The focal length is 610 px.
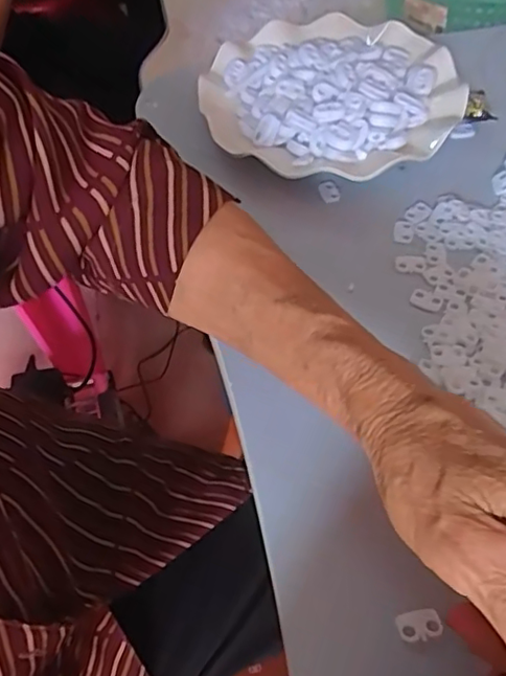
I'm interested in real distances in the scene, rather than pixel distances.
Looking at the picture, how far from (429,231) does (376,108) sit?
3.97 inches

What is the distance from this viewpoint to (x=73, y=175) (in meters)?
0.290

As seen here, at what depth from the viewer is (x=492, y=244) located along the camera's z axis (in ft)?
1.239

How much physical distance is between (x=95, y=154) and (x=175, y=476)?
0.252 metres

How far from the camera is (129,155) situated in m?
0.305

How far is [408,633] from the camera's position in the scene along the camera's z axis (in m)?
0.235

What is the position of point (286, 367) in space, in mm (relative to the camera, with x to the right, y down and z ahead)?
(15, 16, 263)

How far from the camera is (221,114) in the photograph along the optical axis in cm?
45.1

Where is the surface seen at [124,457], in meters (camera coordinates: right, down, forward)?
(-0.095, 0.093, 0.442)

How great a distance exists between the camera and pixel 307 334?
24.7 cm

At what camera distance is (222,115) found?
451mm

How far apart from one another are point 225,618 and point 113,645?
0.414 ft

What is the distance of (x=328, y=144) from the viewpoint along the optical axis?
419mm

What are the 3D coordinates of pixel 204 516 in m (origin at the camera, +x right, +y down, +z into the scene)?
(-0.037, 0.141, 0.450)

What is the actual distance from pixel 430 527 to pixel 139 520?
282 mm

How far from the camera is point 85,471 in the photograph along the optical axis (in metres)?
0.419

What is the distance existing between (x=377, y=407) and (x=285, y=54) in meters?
0.351
